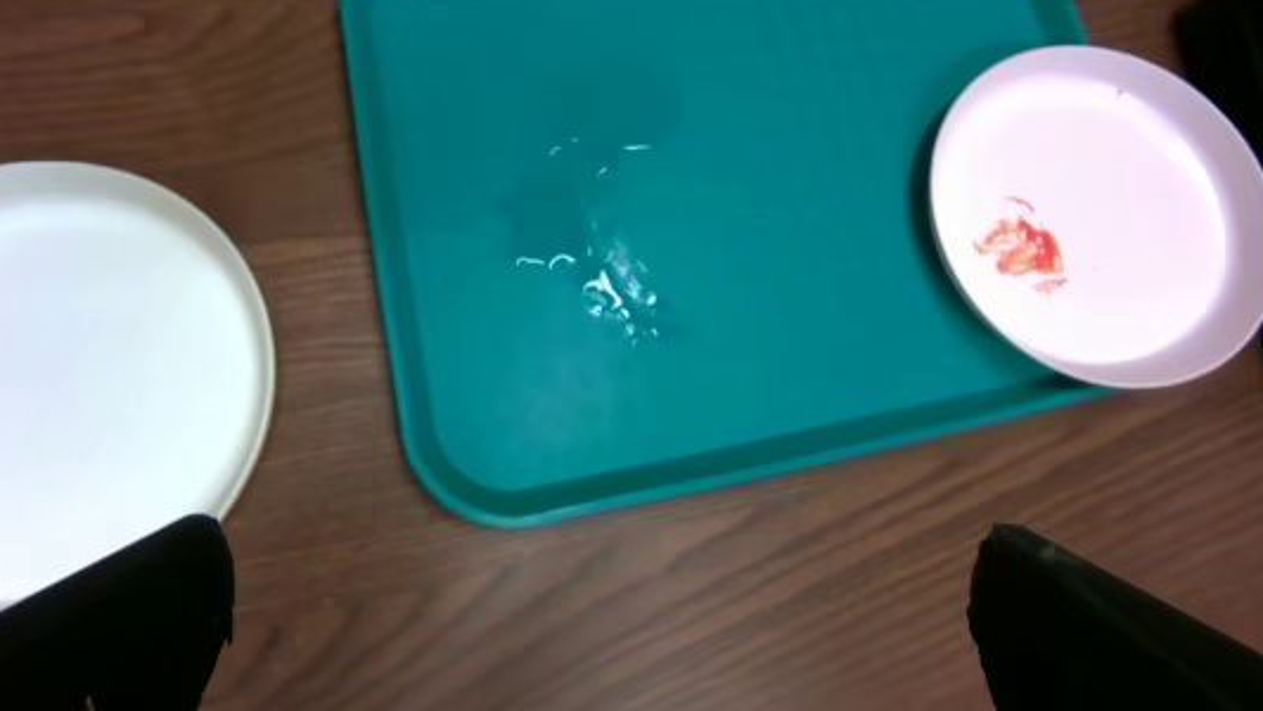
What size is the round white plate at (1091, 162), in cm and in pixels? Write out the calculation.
Physical size: about 18.6 cm
Edge pixels: (972, 84), (1236, 349)
Apparent size = sqrt((1236 - 972)^2 + (349 - 84)^2) = 374 px
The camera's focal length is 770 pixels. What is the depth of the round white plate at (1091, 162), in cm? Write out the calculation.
Depth = focal length * physical size / apparent size = 770 * 18.6 / 374 = 38.3 cm
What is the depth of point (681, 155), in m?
0.391
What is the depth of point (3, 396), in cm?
30.4
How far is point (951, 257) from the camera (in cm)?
38.1
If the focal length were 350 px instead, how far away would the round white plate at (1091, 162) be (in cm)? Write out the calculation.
Depth = focal length * physical size / apparent size = 350 * 18.6 / 374 = 17.4 cm
